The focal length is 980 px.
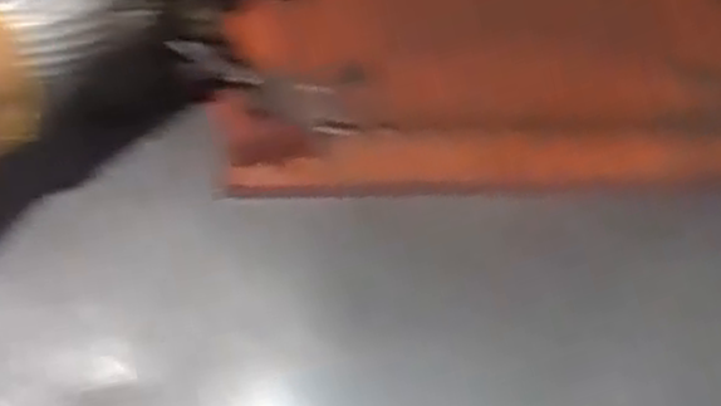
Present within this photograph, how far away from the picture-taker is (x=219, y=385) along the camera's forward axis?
1.405ft

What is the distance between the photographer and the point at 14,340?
1.432 feet

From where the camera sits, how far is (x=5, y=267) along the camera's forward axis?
449 mm

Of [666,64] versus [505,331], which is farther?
[666,64]

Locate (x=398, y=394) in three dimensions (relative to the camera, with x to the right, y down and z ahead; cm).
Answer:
(1.7, 8.4, 42.8)

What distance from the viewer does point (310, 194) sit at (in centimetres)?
46.9

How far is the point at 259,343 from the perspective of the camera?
43.9cm

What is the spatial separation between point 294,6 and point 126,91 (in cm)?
9.9

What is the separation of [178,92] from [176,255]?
0.291ft

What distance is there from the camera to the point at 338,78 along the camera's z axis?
49.6 centimetres

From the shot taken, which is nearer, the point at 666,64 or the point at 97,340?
the point at 97,340

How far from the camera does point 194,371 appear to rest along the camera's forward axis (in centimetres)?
43.2

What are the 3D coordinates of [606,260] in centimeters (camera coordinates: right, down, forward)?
(12.1, 2.8, 46.7)

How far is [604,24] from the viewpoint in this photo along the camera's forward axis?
509 mm

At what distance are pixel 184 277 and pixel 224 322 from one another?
0.090ft

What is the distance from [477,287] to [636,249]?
8.4cm

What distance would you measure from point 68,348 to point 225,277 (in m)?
0.071

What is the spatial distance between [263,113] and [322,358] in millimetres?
124

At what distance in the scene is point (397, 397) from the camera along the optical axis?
0.427 m

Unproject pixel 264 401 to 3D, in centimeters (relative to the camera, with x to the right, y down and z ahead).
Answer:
(-4.0, 8.5, 42.5)

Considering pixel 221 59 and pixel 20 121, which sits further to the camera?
pixel 221 59
